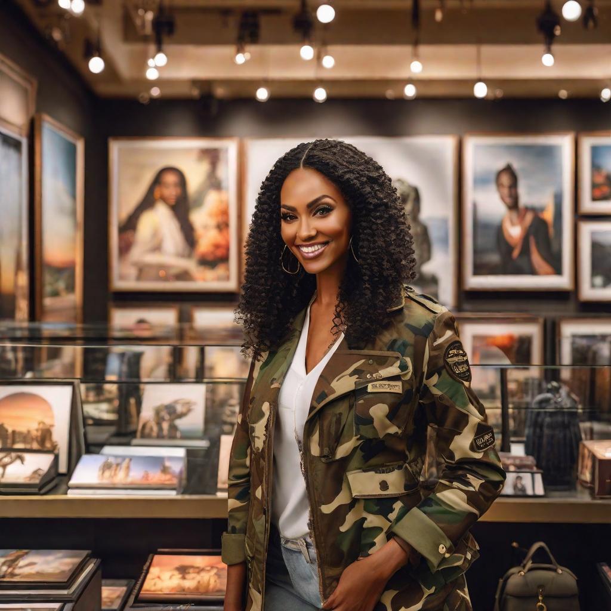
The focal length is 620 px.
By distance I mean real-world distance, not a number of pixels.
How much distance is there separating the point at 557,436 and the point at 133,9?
3.86 metres

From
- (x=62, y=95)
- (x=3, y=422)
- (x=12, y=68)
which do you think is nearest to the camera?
(x=3, y=422)

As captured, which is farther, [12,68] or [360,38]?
[360,38]

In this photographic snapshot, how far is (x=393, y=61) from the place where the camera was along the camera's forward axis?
189 inches

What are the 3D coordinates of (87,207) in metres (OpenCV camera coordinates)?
(-1.75, -0.78, 4.98)

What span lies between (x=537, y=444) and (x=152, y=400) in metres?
1.31

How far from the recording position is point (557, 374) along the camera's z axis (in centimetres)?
204

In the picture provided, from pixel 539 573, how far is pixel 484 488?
33.9 inches

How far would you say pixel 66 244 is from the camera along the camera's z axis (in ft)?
14.3

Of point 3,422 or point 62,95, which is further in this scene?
point 62,95

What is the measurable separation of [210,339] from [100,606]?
50.1 inches

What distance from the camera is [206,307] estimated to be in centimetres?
509

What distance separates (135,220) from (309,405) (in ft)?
13.7

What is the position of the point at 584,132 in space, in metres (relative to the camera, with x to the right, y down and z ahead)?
(2.25, -1.40, 5.00)

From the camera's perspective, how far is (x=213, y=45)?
4.72 meters

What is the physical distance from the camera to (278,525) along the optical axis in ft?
4.25

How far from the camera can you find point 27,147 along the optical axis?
148 inches

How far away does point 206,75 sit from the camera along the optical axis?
193 inches

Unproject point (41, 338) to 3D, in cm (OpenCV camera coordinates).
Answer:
(-121, 15, 283)

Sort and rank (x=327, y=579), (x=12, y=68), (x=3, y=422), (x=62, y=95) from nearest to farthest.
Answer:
(x=327, y=579) < (x=3, y=422) < (x=12, y=68) < (x=62, y=95)

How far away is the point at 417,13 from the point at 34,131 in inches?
96.4

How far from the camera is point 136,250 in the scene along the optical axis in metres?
5.07

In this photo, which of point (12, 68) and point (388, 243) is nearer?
point (388, 243)
